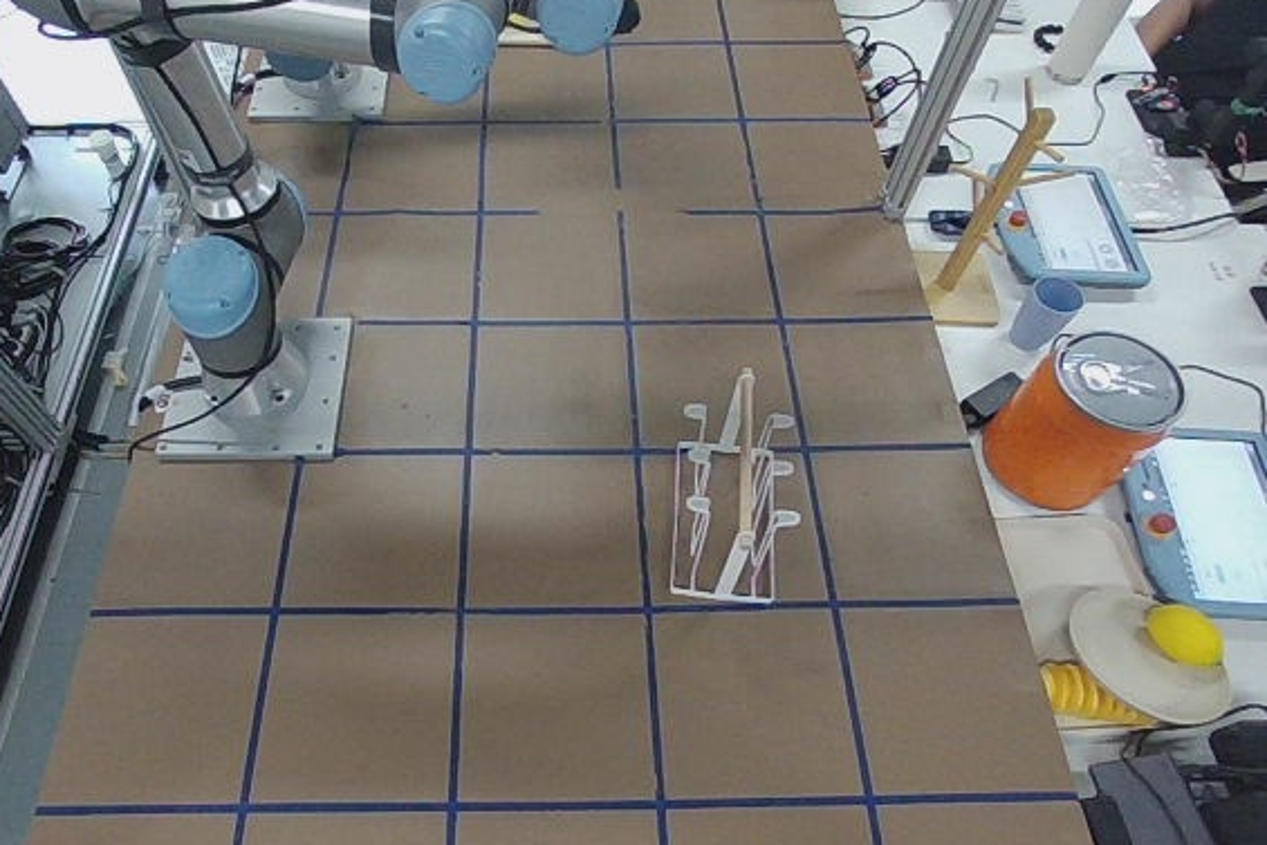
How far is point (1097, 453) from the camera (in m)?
1.083
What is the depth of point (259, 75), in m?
1.578
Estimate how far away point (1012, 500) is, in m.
1.216
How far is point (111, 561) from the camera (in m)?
1.097
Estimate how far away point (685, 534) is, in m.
1.109
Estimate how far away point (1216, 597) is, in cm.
111.5
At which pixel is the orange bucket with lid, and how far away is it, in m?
(1102, 402), 1.057 m
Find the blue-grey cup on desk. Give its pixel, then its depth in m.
(1052, 303), 1.308 m
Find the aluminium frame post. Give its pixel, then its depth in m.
(976, 21), 1.112 m
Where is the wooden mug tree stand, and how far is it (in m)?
(965, 290), 1.407 m
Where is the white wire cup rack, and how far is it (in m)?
(723, 525), 1.121 m
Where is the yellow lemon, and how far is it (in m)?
(1185, 633), 1.038 m
